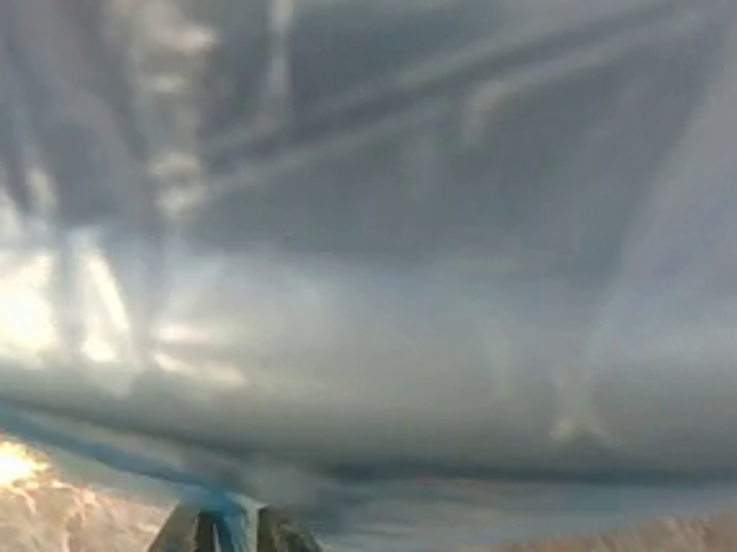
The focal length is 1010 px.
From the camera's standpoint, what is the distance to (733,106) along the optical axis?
0.283 metres

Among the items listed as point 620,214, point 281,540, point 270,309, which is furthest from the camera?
point 620,214

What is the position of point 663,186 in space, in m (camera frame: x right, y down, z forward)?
(0.077, -0.023, 0.280)

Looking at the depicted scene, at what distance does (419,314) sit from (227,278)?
0.162 ft

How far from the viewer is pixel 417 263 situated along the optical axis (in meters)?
0.267

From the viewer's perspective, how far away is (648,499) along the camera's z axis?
30.1 centimetres

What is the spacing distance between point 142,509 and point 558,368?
0.142m

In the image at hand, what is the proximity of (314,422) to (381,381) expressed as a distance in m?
0.019

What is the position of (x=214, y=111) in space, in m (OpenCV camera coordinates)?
(-0.042, -0.043, 0.273)

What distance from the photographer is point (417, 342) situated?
0.830 feet

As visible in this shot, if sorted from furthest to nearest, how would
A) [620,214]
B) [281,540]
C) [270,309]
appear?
[620,214]
[270,309]
[281,540]

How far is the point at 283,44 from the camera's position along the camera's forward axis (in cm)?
27.2

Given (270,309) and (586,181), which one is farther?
(586,181)

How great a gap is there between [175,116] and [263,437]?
9.1 cm

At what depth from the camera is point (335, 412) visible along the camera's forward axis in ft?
0.802

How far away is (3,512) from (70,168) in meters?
0.123

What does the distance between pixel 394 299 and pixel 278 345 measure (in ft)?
0.108

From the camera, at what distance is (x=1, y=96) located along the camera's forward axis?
26.7cm

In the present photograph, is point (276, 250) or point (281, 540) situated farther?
point (276, 250)

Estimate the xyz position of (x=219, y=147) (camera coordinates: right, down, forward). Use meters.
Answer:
(-0.040, -0.034, 0.273)

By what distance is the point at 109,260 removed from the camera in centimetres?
25.4

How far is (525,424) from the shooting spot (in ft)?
0.845
